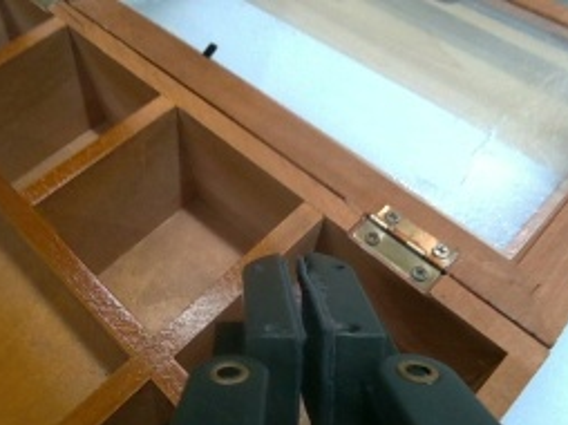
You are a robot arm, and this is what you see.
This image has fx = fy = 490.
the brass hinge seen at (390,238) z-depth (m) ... 0.132
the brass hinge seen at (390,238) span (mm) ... 25
